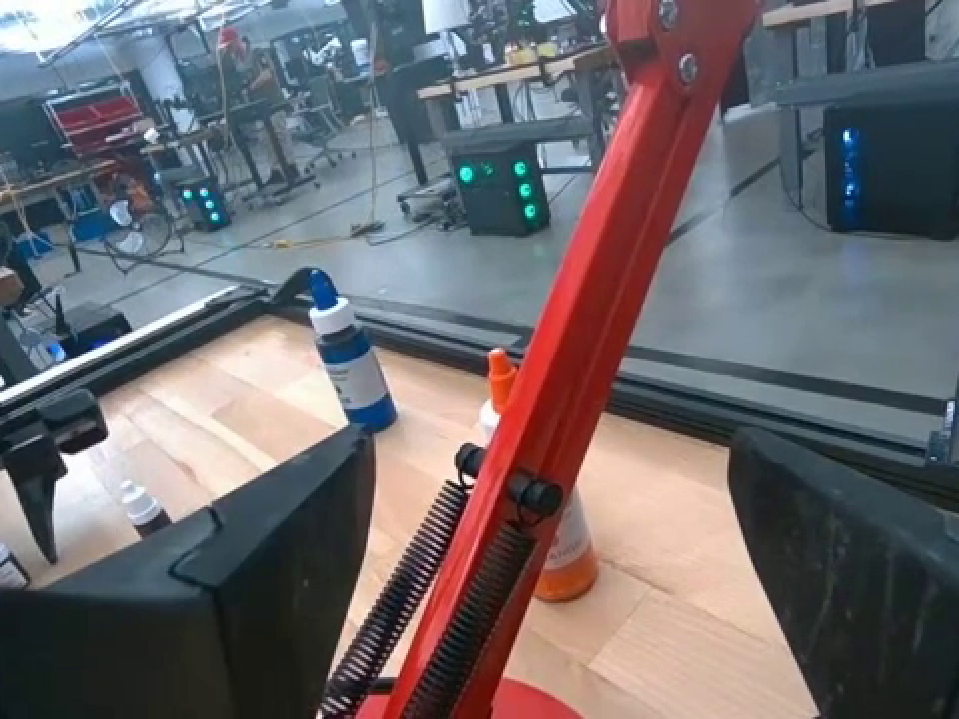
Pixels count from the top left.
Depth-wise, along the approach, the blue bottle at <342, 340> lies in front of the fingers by 31.0 cm.
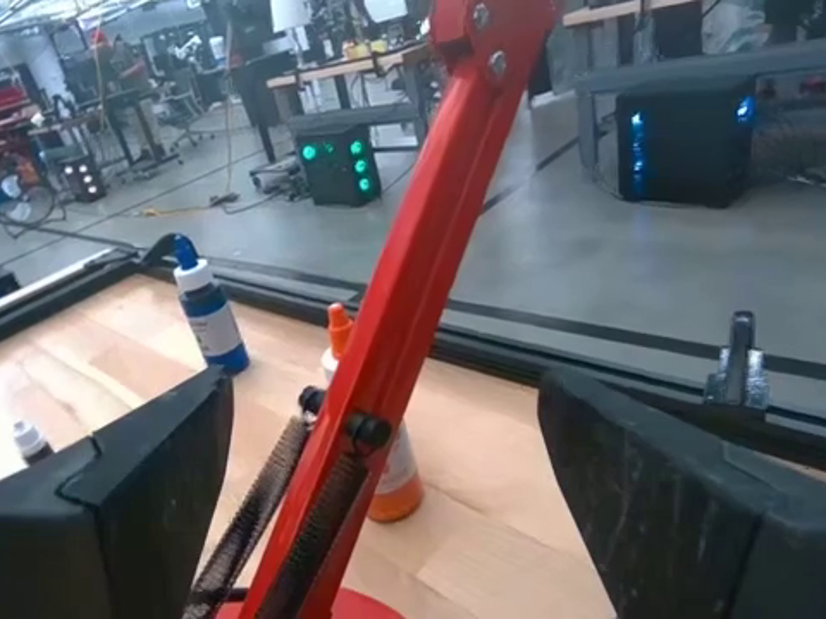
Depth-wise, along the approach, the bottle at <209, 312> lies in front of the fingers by 30.8 cm.
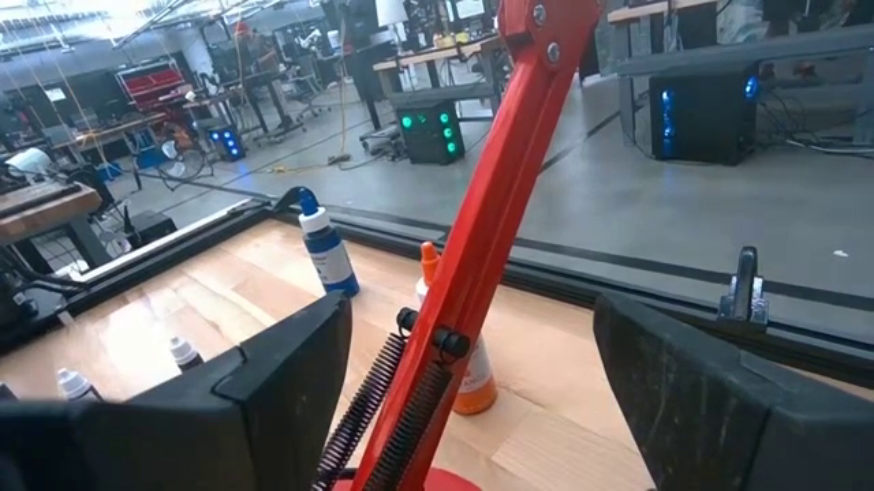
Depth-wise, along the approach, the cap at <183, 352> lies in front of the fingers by 23.1 cm.
